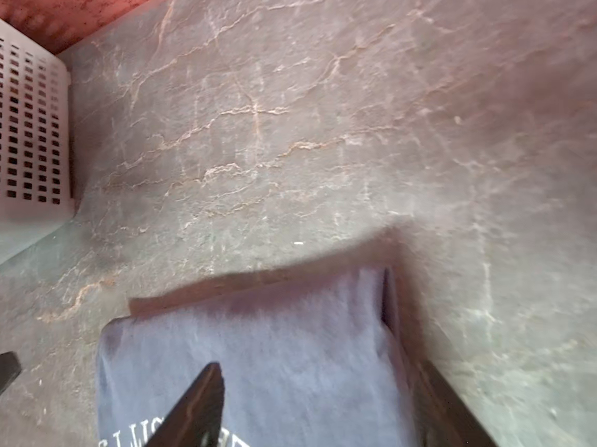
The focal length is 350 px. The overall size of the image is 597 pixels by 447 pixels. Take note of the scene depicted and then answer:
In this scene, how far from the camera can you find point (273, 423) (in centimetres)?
19.7

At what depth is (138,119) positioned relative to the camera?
1.111 ft

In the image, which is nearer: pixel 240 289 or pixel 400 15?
pixel 400 15

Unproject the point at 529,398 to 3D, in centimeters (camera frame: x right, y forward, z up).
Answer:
(9.9, 15.2, -6.9)

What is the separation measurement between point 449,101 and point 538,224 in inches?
2.71

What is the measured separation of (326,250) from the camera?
0.212 metres

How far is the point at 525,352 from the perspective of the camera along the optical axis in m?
0.153

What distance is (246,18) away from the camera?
10.22 inches

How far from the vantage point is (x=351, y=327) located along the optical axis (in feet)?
0.578

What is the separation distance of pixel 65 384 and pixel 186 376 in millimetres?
228

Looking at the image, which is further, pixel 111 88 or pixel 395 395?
pixel 111 88

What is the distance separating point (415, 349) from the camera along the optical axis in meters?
0.180

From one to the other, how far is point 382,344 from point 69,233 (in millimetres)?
385

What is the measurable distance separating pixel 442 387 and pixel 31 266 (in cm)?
52.9

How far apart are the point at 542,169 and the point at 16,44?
0.492m

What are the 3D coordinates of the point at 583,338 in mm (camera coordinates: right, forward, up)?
(115, 141, -43)

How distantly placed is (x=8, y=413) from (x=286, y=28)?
1.776 ft

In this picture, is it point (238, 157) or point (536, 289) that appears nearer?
point (536, 289)

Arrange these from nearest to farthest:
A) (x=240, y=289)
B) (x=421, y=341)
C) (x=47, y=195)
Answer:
(x=421, y=341) < (x=240, y=289) < (x=47, y=195)

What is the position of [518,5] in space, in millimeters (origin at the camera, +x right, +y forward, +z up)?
(105, 153, 98)

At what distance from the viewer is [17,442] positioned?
44.8 centimetres

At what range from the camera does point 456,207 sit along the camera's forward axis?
169 mm

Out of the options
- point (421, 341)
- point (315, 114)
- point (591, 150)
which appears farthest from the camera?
point (315, 114)
